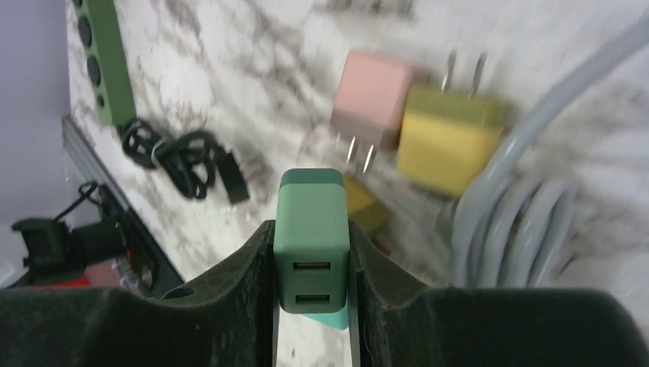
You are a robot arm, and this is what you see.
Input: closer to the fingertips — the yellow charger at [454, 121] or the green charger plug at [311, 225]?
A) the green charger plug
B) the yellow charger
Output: A
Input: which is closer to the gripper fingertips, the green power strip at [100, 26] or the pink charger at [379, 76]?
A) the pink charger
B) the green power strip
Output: A
